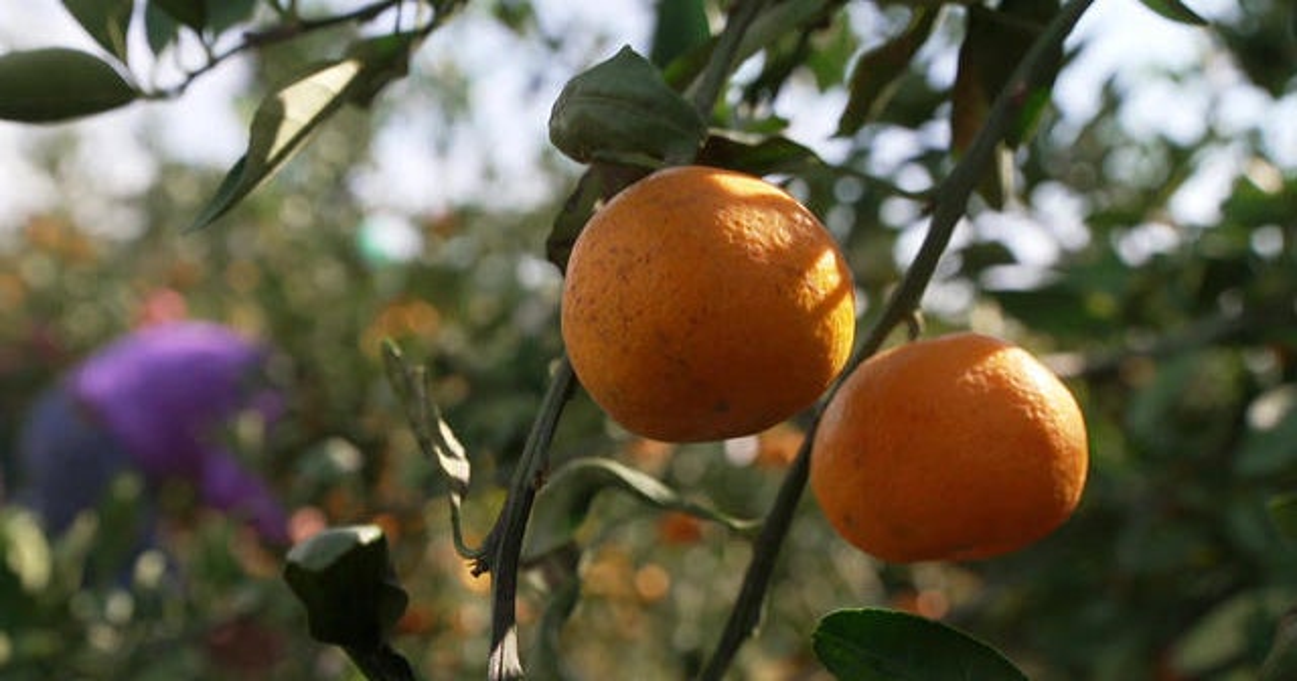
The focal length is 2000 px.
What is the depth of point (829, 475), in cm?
48.1
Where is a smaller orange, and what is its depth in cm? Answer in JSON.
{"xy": [949, 450], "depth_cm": 46.3}
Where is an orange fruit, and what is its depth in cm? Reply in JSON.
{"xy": [706, 307], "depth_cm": 41.6}
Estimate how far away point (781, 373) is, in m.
0.422
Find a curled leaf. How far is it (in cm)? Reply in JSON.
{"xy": [625, 114], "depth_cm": 44.0}
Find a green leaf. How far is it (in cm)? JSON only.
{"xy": [588, 485], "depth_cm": 53.9}
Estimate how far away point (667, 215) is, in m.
0.420
